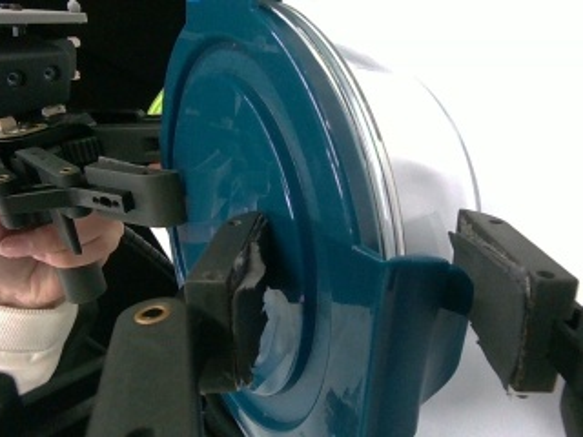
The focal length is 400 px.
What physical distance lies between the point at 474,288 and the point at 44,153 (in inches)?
7.35

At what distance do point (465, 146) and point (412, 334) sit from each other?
0.407 feet

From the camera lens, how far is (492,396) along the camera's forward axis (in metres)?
0.132

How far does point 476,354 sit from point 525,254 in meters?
0.086

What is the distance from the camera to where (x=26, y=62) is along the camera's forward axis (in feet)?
0.632

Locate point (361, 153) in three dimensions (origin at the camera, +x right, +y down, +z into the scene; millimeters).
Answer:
(15, -13, 81)

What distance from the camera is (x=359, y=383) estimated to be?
78mm

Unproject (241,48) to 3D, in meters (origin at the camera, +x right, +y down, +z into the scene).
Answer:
(-0.013, -0.045, 0.105)

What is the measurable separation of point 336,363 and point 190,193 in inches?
4.42

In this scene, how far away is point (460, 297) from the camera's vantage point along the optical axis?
83mm

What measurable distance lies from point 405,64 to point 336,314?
0.182 metres

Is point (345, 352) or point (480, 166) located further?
point (480, 166)

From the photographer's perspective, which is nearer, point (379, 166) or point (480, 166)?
point (379, 166)

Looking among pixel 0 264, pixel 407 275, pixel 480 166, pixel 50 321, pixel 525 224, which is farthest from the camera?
pixel 50 321

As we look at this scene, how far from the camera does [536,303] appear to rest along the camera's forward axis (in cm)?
6.3

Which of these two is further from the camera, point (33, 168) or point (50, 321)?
point (50, 321)

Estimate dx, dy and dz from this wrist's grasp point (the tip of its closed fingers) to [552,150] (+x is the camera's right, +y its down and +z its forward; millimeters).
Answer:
(79, -32, 29)

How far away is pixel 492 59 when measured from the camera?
17.3 centimetres

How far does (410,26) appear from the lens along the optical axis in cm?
22.5

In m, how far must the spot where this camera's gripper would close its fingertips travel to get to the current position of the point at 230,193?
0.044

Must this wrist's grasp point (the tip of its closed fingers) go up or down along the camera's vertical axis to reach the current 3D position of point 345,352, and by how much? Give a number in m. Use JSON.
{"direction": "down", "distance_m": 0.021}

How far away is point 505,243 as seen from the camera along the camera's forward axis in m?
0.076

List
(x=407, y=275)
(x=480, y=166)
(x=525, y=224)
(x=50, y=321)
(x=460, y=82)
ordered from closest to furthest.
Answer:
(x=407, y=275)
(x=525, y=224)
(x=480, y=166)
(x=460, y=82)
(x=50, y=321)

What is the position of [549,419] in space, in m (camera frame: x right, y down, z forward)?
(0.072, 0.056, 0.103)

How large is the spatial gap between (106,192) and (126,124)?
0.074m

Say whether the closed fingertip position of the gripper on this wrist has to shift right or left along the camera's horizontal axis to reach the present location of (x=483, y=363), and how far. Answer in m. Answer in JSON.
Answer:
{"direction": "right", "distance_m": 0.051}

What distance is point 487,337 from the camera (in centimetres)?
7.7
